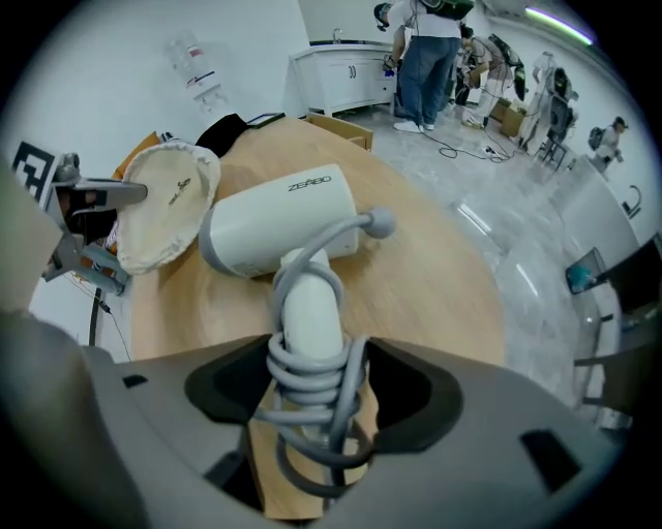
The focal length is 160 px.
camera to the hair dryer @ (279,218) distance pls
Use inches.
Answer: 3.7 inches.
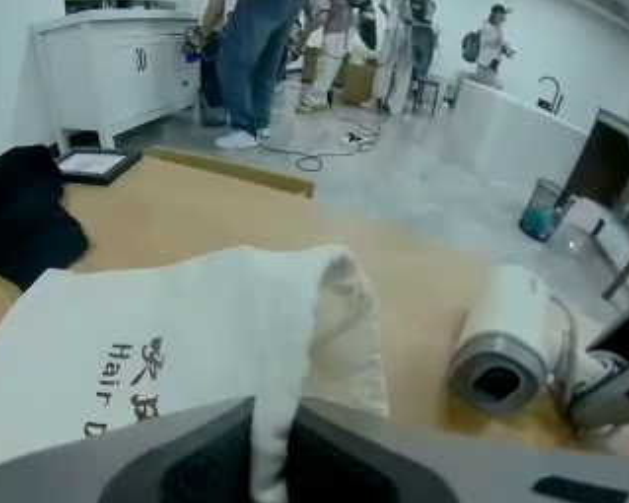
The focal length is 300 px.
camera to the surface at (417,281) distance pls
Use inches.
Answer: 12.7 inches.
